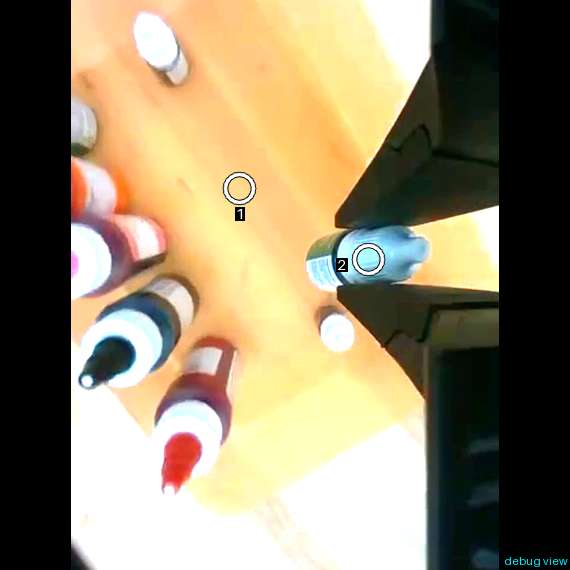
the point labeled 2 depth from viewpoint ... 10 centimeters
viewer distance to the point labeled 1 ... 23 centimeters
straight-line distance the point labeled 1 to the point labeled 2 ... 15 centimeters
